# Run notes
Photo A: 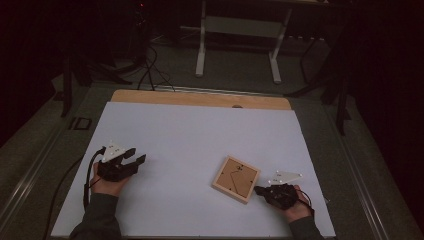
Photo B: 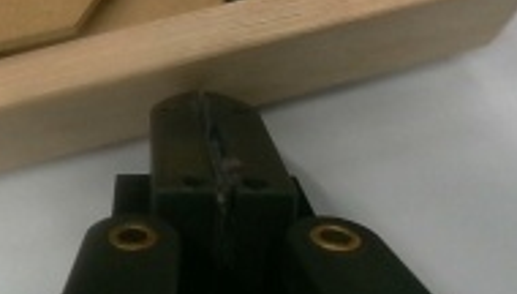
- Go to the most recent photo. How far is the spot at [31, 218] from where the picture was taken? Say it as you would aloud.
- fourteen centimetres
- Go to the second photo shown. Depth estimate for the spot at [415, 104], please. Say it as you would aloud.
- seventeen centimetres
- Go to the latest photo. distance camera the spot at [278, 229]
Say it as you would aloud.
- eight centimetres
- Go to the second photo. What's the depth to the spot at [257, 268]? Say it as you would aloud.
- eight centimetres
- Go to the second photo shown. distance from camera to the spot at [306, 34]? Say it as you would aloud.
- eleven centimetres
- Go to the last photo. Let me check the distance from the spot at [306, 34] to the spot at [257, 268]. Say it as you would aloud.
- five centimetres
